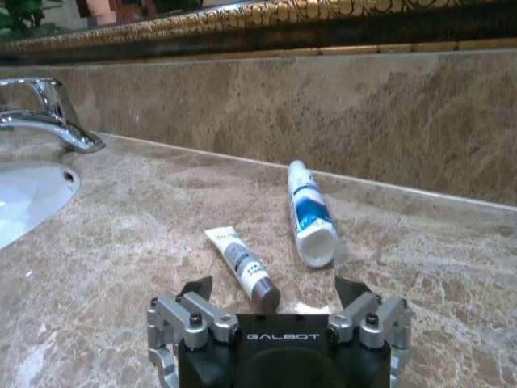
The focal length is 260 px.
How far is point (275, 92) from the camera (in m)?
0.387
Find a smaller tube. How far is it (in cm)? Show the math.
Position in the image: (252, 275)
Edges: (235, 274), (258, 259)
Span in pixels = √((258 − 235)² + (274 − 259)²) = 27 px
Physical span ≈ 2.3 cm
Distance from the camera = focal length × physical span / span in pixels = 260 × 2.3 / 27 = 22.1 cm
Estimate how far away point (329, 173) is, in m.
0.381
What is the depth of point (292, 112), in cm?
38.2
